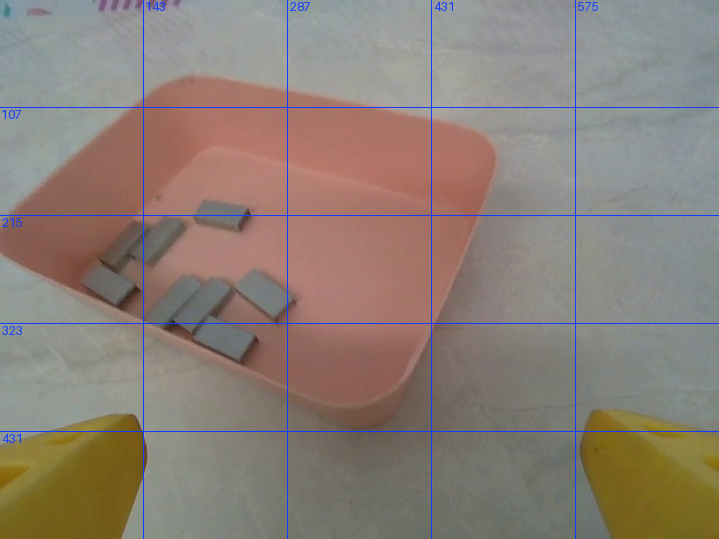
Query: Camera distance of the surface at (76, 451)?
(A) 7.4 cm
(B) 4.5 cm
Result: A
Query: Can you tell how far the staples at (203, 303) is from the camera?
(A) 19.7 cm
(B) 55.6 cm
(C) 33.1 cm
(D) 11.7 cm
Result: A
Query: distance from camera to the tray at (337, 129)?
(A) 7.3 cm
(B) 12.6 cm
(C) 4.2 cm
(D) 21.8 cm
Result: D
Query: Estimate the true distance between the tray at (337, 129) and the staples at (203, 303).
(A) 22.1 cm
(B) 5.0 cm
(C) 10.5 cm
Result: C
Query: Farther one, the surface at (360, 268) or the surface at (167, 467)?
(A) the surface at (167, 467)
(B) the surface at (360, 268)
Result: B
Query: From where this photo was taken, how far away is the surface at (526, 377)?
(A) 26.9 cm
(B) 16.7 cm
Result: B
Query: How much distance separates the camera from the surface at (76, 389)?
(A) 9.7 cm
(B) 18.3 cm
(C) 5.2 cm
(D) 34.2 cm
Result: B
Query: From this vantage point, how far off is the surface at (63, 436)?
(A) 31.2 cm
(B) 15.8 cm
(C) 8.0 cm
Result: C
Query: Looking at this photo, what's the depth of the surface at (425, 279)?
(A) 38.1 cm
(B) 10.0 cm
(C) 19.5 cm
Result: C
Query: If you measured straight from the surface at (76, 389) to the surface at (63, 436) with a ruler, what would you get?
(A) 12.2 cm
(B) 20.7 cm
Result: A
